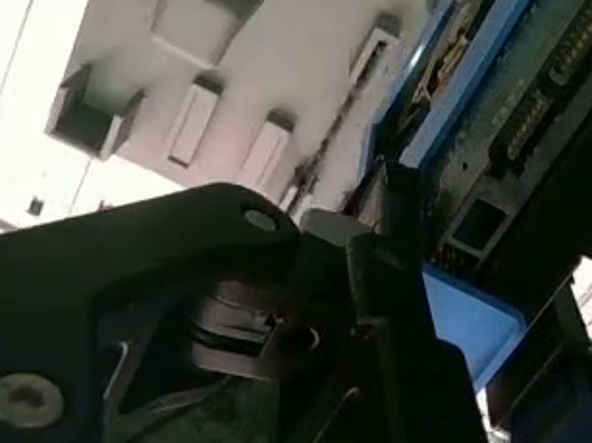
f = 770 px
Camera distance of the point at (523, 243)? Use cm. Tell me briefly.
The point at (523, 243) sits about 12.2 cm away.
Which is nearer to us in this shot, the point at (215, 58) or the point at (85, 436)? Tell me briefly.
The point at (85, 436) is closer.
Tell me the distance between the camera and the point at (303, 205). Use cm. Tell me briefly.
About 50.1 cm from the camera.
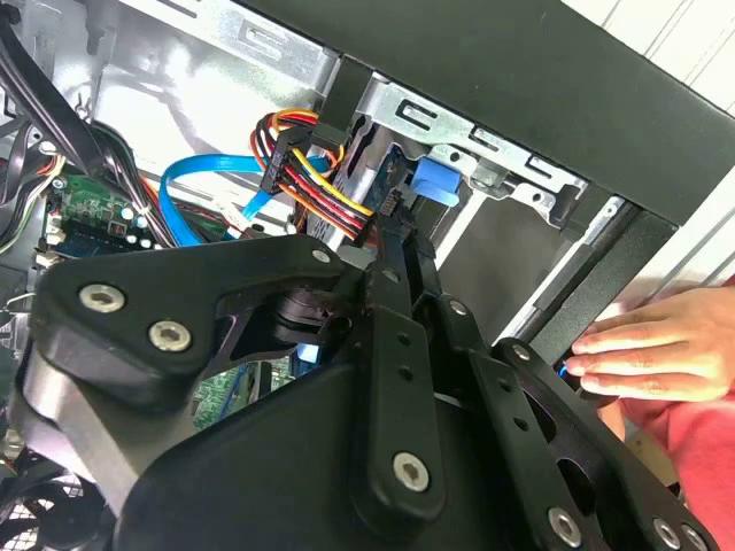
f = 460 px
Camera distance of the point at (438, 403)? Use cm. Tell me briefly.
The point at (438, 403) sits about 9.0 cm away.
Which is nearer to us in this shot, the point at (470, 389) or the point at (659, 276)? Tell me briefly.
The point at (470, 389) is closer.
Tell me the distance between the camera and the point at (725, 118). Use cm. Tell me briefly.
About 14.0 cm from the camera.
